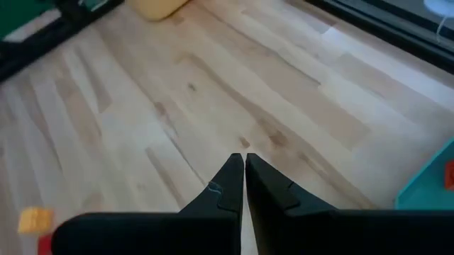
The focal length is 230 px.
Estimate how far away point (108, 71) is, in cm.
47.7
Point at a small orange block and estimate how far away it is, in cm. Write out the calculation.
Position in the image: (35, 222)
Edges: (35, 207), (35, 232)
Apparent size = 232 - 207 = 25 px
Real size ≈ 3.4 cm
Distance from the camera = focal length × real size / apparent size = 230 × 3.4 / 25 = 31.3 cm
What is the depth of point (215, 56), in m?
0.430
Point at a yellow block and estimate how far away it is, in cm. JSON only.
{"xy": [153, 13], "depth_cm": 49.1}
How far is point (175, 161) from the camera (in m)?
0.348
